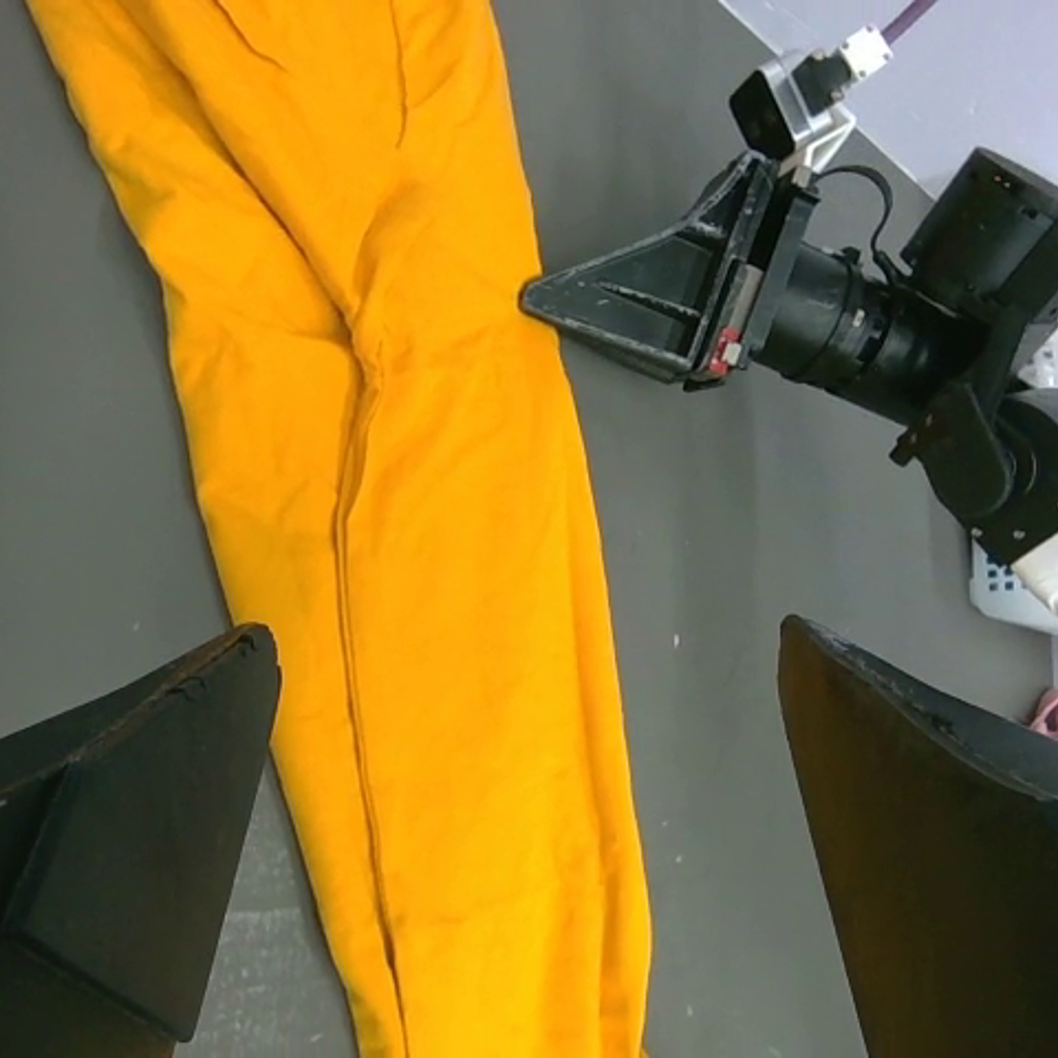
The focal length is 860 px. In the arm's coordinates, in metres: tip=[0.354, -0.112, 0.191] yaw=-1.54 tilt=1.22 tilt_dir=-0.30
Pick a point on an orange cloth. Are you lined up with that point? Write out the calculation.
Orange cloth: pixel (309, 159)
Going straight down, the gripper lands at: (178, 678)
Gap right in the image ≈ 0.017 m
Gap up in the image ≈ 0.178 m
Image right, in the arm's axes = (cos(yaw), sin(yaw)) = (cos(-1.54), sin(-1.54)) = (0.031, -1.000)
Image up, in the arm's axes = (-sin(yaw), cos(yaw)) = (1.000, 0.031)
Move = gap right * image right + gap up * image up = 0.017 * (0.031, -1.000) + 0.178 * (1.000, 0.031) = (0.179, -0.011) m
Goal = tip + move = (0.354, -0.112) + (0.179, -0.011) = (0.533, -0.123) m
Length of the move = sqrt(0.179^2 + (-0.011)^2) = 0.179 m
Lined up (within 0.02 m)? 0.179 >= 0.02, so no
